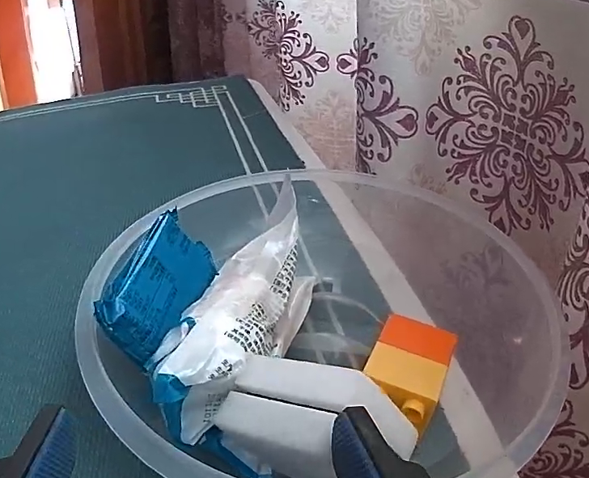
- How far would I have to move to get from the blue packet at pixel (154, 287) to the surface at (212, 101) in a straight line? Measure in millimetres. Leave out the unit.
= 371
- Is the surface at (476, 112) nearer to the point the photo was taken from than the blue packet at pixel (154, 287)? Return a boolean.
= false
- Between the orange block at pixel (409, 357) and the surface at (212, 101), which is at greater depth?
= surface at (212, 101)
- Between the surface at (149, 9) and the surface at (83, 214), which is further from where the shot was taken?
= surface at (149, 9)
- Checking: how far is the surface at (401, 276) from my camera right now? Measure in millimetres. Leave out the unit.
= 284
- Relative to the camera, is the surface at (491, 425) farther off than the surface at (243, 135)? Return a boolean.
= false
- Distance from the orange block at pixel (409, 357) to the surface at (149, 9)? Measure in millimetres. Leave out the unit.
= 1017
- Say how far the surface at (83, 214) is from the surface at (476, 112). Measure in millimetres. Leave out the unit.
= 279
